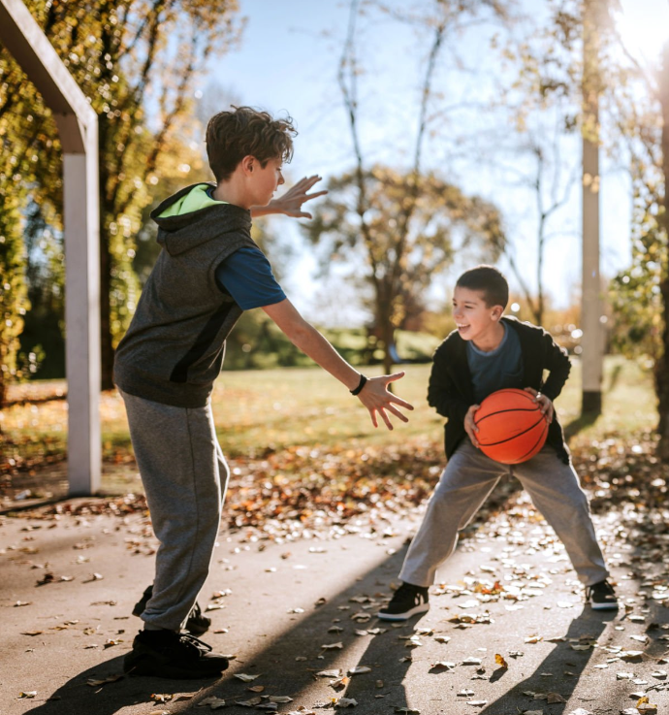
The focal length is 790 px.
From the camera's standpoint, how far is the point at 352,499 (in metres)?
8.38

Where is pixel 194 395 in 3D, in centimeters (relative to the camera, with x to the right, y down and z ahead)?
(-64, 17, 358)

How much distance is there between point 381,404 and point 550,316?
97.1 ft

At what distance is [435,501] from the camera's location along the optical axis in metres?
4.50

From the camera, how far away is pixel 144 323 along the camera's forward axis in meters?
3.47

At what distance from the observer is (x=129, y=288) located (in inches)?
784

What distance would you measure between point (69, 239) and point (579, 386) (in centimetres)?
1677

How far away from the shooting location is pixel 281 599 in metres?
4.89

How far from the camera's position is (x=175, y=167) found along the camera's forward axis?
75.4 feet

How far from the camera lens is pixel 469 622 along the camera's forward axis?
4344mm

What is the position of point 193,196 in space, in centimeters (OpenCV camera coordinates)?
(-62, -71, 349)

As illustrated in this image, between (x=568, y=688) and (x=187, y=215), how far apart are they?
102 inches

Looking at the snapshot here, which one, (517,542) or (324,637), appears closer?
(324,637)

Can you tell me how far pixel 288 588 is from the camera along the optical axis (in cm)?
512

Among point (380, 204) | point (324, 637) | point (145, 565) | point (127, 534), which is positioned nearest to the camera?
point (324, 637)

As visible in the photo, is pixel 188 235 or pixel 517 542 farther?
pixel 517 542

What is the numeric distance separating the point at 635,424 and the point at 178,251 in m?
11.7

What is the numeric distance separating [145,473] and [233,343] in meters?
33.4

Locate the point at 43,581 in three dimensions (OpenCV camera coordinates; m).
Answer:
(-1.90, 1.46, 5.16)

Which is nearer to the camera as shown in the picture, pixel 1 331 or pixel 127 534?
pixel 127 534

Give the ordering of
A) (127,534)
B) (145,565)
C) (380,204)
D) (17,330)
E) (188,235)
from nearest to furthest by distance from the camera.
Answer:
(188,235) → (145,565) → (127,534) → (17,330) → (380,204)

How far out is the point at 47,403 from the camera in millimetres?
16719

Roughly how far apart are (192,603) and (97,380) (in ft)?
15.2
